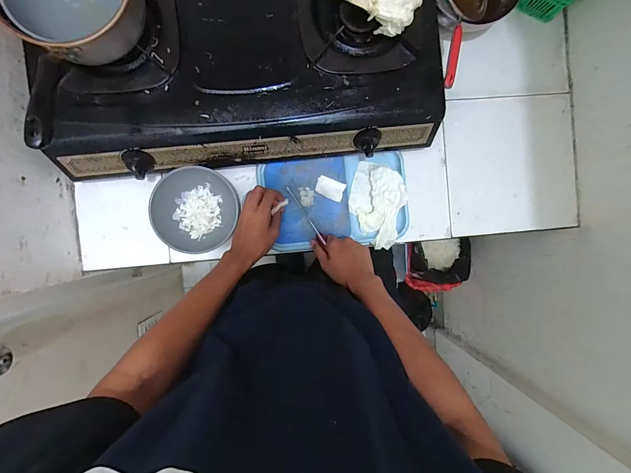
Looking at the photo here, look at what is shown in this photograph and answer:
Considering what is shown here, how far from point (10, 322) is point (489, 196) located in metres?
0.952

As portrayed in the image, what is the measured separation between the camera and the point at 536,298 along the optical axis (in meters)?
0.870

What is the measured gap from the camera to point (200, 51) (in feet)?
1.772

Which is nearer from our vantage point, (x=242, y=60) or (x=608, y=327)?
(x=242, y=60)

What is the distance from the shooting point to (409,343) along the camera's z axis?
442 millimetres

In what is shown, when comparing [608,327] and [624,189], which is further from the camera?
[608,327]

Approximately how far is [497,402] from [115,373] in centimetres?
110.2

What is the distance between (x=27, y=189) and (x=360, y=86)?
1.916 feet

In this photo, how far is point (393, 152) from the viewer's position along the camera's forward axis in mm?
670

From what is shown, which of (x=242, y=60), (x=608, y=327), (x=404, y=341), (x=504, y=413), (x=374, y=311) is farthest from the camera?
(x=504, y=413)

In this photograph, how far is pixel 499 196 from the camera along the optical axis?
70.6 cm

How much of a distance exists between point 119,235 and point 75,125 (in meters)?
0.238

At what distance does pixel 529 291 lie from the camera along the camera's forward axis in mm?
889

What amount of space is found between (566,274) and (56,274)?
106.5 cm

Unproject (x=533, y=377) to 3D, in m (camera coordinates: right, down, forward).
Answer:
(0.605, 0.393, 0.896)

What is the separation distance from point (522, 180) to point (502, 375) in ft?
2.087

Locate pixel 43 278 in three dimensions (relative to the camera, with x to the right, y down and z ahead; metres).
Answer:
(-0.468, 0.072, 0.555)

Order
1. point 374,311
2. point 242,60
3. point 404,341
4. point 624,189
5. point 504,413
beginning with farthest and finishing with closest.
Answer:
point 504,413
point 624,189
point 242,60
point 374,311
point 404,341

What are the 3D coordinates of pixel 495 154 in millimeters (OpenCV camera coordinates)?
(390, -178, 701)

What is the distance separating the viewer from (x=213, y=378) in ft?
1.012

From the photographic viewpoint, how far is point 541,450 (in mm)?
859

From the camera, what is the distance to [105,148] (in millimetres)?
544

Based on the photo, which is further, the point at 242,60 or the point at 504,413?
the point at 504,413
